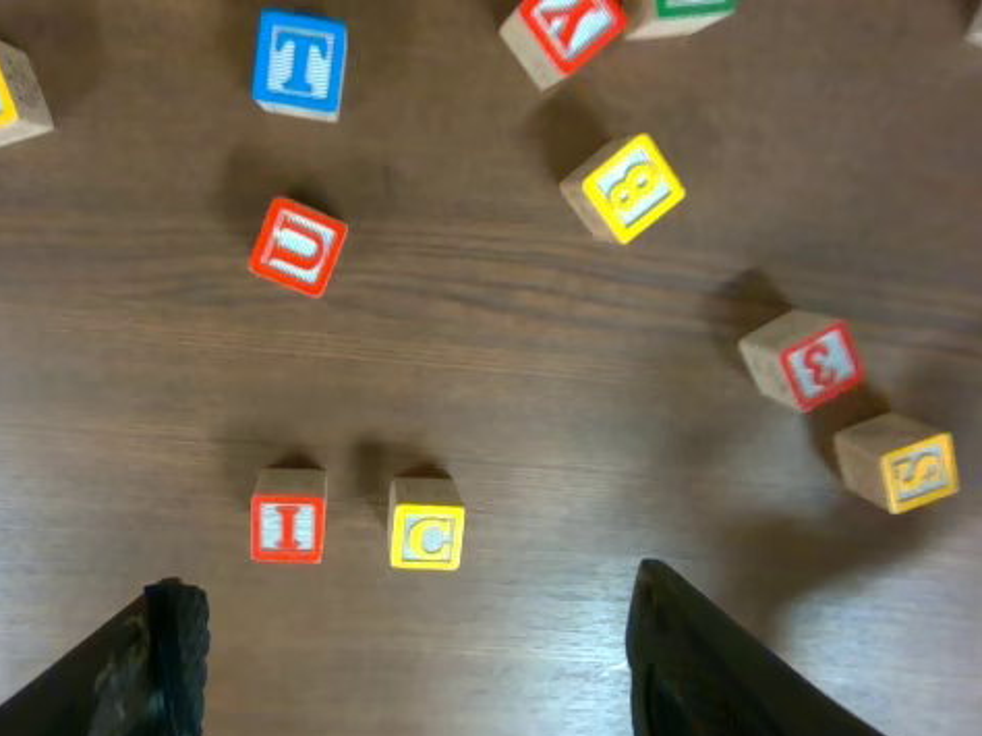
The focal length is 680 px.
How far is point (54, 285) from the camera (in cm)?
28.3
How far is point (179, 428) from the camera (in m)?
0.30
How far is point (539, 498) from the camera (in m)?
0.32
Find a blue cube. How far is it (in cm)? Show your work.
Pixel: (303, 40)
Opposite edges: (257, 60), (344, 71)
Span in pixels = sqrt((344 - 257)^2 + (71 - 60)^2) = 88 px
Real span: about 3.1 cm
Distance = focal length * real span / span in pixels = 680 * 3.1 / 88 = 24.0 cm
